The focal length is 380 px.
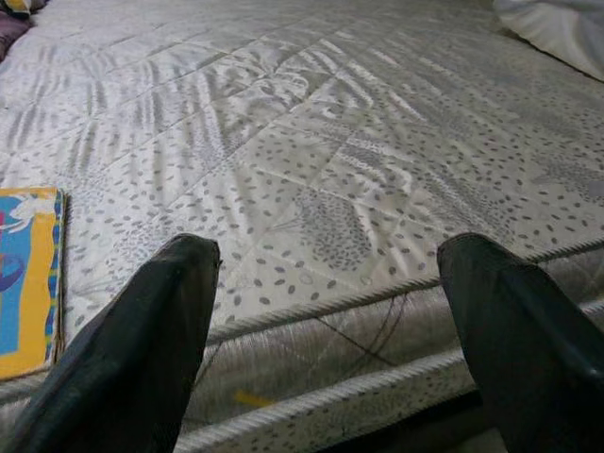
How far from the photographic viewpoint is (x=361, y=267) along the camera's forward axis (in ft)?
1.037

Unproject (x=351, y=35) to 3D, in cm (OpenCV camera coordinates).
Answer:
(9.7, -38.2, 78.0)

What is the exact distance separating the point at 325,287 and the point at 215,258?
0.205m

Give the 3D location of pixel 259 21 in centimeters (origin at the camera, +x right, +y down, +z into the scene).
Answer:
(-9.5, -42.8, 81.3)

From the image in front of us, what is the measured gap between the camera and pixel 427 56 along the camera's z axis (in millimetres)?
710

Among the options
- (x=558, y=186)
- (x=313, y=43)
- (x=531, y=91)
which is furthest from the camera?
(x=313, y=43)

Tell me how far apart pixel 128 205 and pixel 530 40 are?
2.779 ft

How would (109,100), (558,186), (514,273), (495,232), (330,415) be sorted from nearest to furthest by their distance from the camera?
(514,273), (330,415), (495,232), (558,186), (109,100)

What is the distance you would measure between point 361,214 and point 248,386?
0.181 metres

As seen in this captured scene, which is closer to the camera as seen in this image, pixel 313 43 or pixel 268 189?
pixel 268 189

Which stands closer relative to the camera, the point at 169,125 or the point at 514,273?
the point at 514,273

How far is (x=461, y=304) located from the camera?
0.093 m

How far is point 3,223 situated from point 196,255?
1.037 feet

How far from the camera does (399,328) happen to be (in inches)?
11.64

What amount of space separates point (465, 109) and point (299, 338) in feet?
1.425

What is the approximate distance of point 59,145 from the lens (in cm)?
42.3

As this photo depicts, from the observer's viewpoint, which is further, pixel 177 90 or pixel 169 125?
pixel 177 90

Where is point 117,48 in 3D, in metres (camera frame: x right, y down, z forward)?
(-0.319, -0.298, 0.653)

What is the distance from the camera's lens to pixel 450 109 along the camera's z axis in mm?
546

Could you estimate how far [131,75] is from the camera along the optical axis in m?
0.572

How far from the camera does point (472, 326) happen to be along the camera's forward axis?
87 mm

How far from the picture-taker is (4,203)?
329mm

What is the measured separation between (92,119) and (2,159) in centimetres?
10.9
